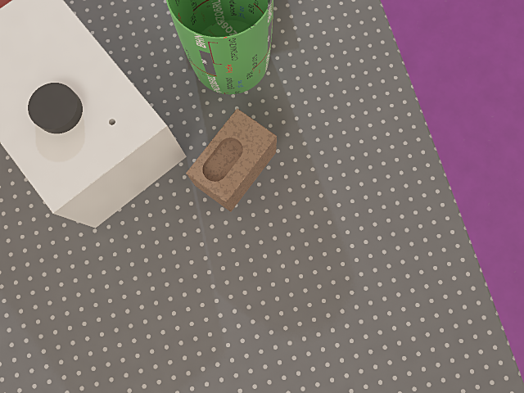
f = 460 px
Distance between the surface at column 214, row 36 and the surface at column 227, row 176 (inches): 5.5
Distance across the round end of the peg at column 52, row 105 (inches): 1.3
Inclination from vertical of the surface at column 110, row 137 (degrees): 90
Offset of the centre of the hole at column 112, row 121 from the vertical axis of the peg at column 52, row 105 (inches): 1.5
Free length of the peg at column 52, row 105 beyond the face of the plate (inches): 0.4
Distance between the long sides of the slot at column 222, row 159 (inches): 0.7
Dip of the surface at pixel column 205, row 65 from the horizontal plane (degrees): 89
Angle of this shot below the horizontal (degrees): 79
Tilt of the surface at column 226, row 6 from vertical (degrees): 3
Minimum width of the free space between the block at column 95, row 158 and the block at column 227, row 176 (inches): 0.8
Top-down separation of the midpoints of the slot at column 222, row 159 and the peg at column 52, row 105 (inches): 4.4
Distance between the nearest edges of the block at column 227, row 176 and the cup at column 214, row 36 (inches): 1.1
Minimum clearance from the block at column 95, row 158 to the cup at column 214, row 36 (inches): 1.9
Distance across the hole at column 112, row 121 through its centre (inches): 0.2
